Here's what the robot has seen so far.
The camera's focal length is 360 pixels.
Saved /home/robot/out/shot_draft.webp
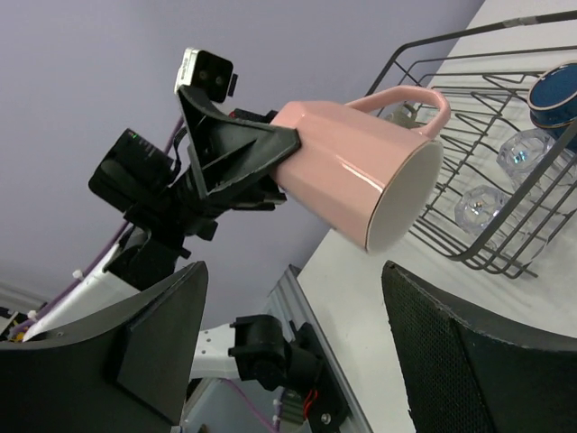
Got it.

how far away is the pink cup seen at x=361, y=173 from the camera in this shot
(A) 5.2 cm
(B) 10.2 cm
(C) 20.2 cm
(C) 20.2 cm
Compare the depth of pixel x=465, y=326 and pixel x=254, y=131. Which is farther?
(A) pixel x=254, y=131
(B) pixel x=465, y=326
(A) pixel x=254, y=131
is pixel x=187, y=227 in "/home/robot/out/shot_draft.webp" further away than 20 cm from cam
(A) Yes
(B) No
(A) Yes
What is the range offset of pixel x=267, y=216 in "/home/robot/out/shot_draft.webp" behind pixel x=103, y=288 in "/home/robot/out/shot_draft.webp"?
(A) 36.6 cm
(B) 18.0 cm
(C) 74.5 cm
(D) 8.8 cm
(A) 36.6 cm
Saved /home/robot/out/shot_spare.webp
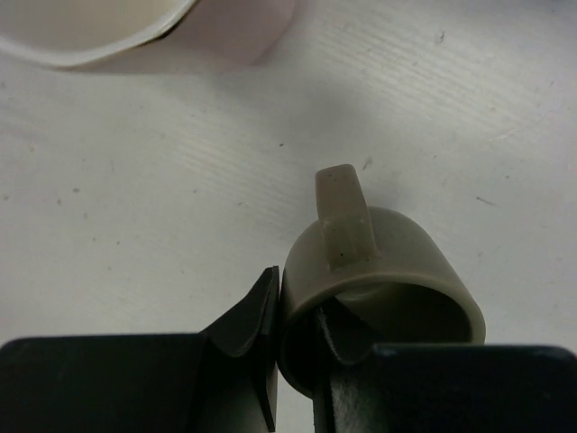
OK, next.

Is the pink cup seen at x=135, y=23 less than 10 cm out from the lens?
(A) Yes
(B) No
(B) No
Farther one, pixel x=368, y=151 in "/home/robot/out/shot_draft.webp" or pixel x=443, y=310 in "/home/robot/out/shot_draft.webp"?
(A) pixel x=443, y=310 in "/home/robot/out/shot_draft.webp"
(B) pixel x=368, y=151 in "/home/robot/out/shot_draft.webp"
(B) pixel x=368, y=151 in "/home/robot/out/shot_draft.webp"
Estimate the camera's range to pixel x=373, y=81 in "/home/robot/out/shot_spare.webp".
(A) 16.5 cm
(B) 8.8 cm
(A) 16.5 cm
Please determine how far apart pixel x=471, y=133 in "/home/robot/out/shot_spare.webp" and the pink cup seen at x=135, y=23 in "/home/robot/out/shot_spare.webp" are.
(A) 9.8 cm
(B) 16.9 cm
(B) 16.9 cm
